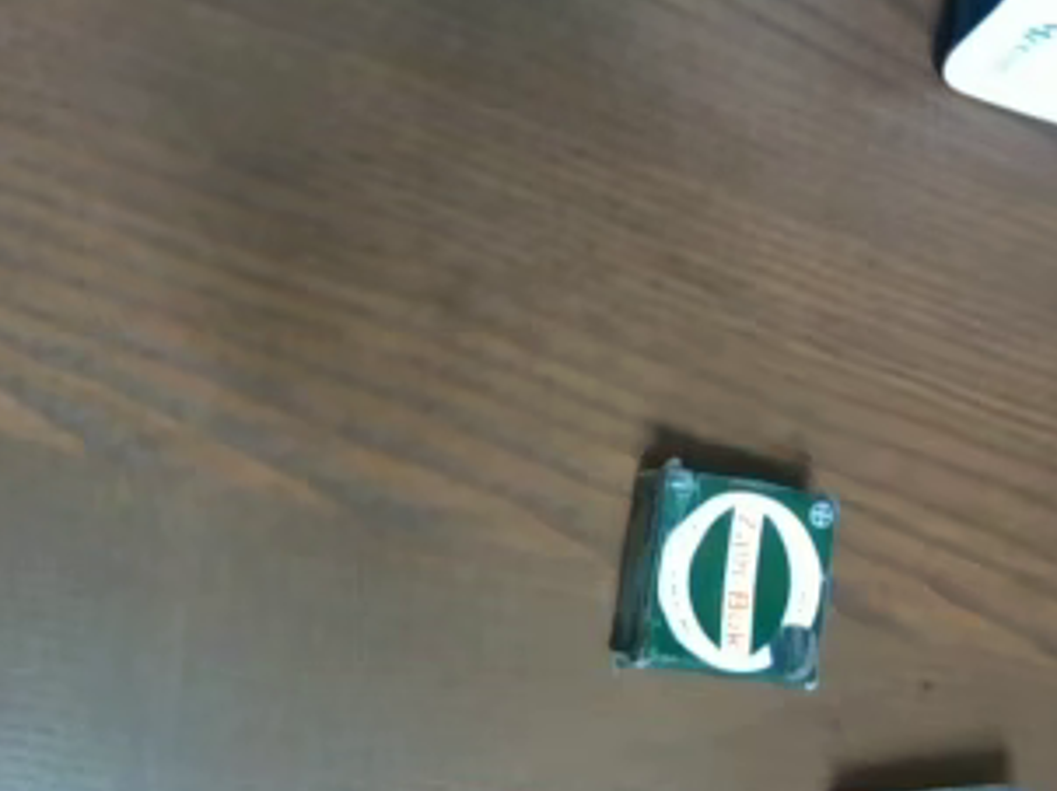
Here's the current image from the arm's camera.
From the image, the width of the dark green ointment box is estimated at 6.6 cm.
